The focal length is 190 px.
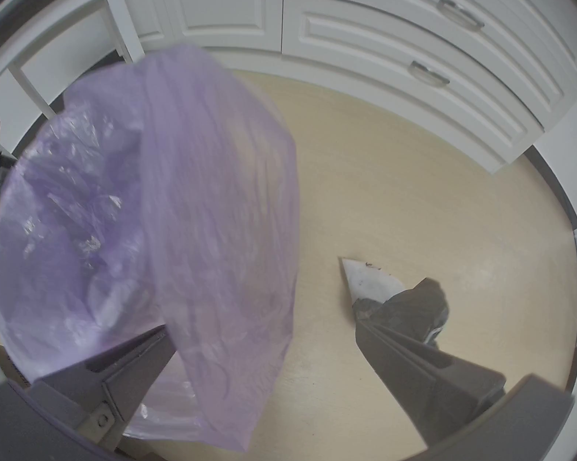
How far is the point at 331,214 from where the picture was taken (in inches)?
13.80

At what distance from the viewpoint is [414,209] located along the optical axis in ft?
1.234

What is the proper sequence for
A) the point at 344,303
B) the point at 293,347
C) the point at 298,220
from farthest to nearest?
the point at 298,220 → the point at 344,303 → the point at 293,347

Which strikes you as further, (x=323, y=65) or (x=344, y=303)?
(x=323, y=65)

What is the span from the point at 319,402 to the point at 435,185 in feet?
1.697

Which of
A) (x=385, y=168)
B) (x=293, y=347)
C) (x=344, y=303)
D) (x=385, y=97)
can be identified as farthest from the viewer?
(x=385, y=97)

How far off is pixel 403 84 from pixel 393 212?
367mm

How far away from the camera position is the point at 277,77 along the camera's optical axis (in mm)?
513

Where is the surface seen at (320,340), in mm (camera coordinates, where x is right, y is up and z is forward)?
(53, -171, 273)

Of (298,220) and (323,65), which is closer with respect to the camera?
(298,220)

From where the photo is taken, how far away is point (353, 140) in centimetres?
42.8

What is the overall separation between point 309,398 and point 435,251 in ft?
1.188

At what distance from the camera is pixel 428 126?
18.72 inches

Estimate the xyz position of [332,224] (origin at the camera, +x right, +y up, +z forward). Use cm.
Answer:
(8.0, 1.0, 34.4)

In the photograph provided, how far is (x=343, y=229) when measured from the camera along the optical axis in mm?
343

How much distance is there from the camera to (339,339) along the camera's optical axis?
0.276 meters

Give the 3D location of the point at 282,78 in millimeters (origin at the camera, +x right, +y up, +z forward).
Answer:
(-7, 486, 512)

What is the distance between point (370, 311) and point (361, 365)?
11.6 cm

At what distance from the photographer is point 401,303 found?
182 mm

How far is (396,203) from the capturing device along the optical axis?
37.6 centimetres

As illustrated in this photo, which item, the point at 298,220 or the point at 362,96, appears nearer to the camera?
the point at 298,220

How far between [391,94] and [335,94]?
0.541ft

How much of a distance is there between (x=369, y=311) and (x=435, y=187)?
37.5cm
